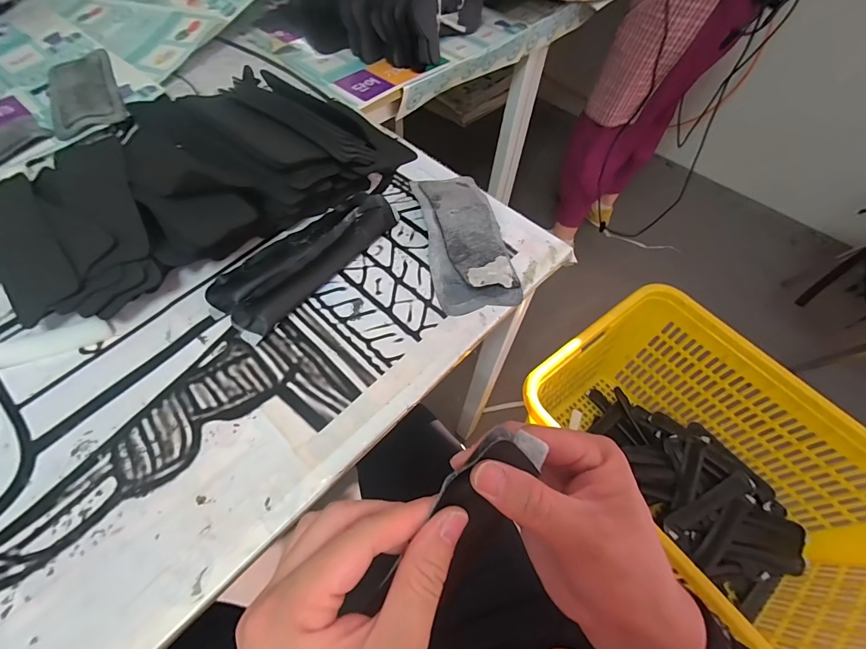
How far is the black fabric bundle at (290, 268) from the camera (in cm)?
45.2
